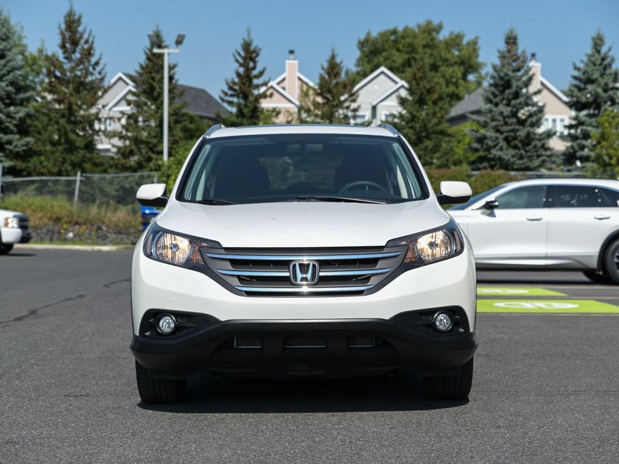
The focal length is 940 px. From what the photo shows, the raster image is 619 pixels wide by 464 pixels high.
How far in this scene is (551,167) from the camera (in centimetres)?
5592

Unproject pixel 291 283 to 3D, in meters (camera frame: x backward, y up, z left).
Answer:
(-5.07, -0.28, 0.10)

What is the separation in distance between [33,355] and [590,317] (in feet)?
19.8

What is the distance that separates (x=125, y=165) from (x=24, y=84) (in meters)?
12.9

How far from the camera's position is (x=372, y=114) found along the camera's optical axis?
76.9 metres

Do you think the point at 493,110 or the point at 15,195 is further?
the point at 493,110

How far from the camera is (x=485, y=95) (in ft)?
181

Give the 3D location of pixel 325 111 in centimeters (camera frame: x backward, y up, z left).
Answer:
(-6113, 786, -104)

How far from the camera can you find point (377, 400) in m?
5.90

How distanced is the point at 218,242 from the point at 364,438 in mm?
1321

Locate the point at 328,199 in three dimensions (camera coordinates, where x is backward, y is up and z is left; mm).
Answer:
(-6004, 207, -124)

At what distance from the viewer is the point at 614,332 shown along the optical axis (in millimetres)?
9110

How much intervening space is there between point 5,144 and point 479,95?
44144 mm

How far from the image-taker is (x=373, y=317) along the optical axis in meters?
5.04

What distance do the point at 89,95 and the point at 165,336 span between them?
187 ft

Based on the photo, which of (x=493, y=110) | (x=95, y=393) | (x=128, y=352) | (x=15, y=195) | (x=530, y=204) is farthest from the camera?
(x=493, y=110)

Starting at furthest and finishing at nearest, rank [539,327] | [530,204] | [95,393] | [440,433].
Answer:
[530,204], [539,327], [95,393], [440,433]

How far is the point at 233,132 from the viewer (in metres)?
6.98

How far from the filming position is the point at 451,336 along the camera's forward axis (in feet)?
17.2

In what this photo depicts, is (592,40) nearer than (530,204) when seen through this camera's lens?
No

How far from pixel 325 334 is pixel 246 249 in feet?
2.08

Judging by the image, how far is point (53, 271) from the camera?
17517 mm
